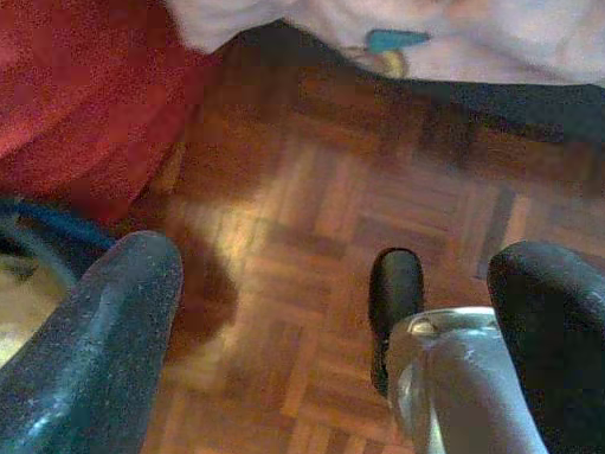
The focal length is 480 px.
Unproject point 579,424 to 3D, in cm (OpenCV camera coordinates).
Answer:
(4.3, 3.1, 7.3)

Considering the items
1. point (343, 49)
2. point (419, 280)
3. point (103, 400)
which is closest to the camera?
point (103, 400)

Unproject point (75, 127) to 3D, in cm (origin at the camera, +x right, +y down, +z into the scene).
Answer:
(-19.9, -8.7, 41.6)

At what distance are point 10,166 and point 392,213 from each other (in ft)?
1.417

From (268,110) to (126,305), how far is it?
576mm

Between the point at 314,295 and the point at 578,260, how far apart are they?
55.4 centimetres

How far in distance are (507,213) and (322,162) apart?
25.2 centimetres

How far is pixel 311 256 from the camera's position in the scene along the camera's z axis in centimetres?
63.1

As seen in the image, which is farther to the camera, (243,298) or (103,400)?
(243,298)

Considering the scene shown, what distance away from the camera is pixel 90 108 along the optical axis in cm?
42.0

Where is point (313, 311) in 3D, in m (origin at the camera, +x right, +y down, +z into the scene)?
(0.014, 0.112, 0.632)

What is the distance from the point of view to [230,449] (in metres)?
0.644

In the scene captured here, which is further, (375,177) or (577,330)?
(375,177)

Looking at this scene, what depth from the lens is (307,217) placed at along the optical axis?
2.065 feet

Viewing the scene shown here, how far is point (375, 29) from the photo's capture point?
32.2cm

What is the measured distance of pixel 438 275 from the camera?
0.628 metres

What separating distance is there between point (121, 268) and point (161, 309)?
1.2 cm

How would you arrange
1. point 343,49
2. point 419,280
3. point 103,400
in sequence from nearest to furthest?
1. point 103,400
2. point 343,49
3. point 419,280

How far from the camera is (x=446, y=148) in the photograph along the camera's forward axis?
2.048ft

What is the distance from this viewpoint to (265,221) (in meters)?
0.630

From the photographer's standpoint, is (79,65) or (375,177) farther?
(375,177)

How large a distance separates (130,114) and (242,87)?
18.5 centimetres

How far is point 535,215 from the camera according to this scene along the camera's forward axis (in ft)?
2.055
